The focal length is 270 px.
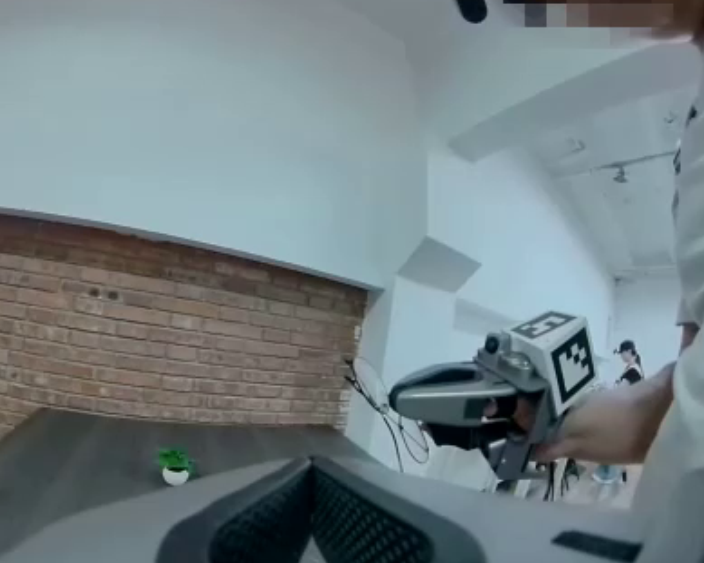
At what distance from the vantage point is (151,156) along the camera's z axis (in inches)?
30.19

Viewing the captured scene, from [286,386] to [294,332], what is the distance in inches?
9.47

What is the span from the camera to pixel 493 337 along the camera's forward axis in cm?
27.2

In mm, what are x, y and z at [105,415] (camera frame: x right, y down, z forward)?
(-893, 473, 673)

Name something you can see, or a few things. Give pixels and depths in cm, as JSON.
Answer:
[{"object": "small potted plant", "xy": [174, 471], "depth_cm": 46.2}]

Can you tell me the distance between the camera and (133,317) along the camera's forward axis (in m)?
0.789

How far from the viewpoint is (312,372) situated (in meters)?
1.161

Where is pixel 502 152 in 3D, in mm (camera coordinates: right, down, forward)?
(1208, -1037, 2055)

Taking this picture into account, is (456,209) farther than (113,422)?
Yes

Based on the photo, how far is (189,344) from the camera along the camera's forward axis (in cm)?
89.1

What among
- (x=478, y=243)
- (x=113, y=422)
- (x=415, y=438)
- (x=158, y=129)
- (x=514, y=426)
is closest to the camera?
(x=514, y=426)

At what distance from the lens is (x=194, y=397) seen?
0.873 m

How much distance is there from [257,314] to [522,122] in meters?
1.390

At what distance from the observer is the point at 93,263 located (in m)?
0.728

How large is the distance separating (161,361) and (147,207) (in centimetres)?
56.0

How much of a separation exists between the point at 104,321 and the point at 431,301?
1392mm

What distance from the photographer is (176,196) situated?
805 mm

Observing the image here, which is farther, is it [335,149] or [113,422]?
[335,149]
